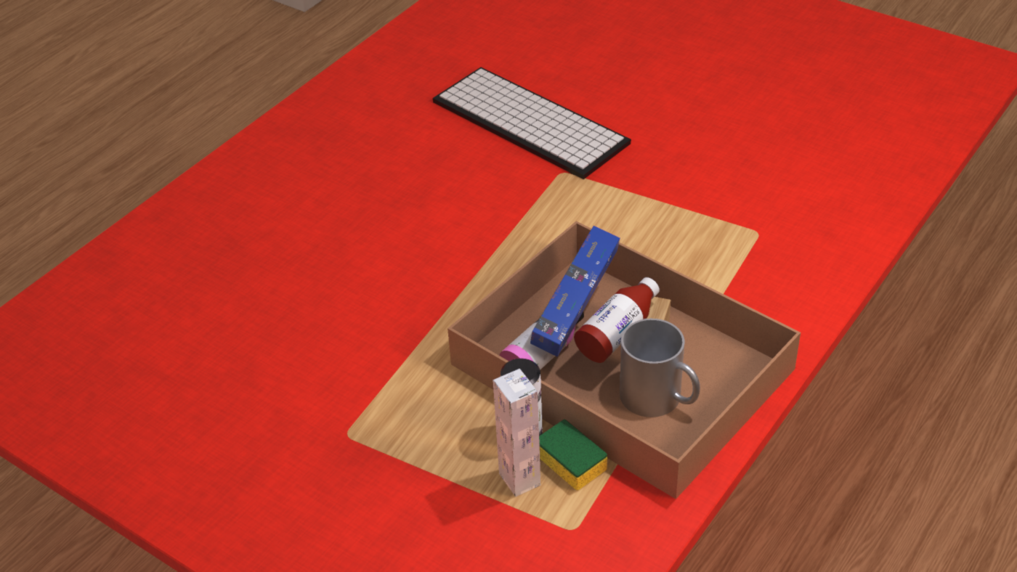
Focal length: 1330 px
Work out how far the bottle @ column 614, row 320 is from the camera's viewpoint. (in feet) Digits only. 6.1
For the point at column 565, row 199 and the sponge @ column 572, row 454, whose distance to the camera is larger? point at column 565, row 199
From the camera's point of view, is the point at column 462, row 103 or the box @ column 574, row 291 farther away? point at column 462, row 103
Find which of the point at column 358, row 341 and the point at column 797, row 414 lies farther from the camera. point at column 797, row 414
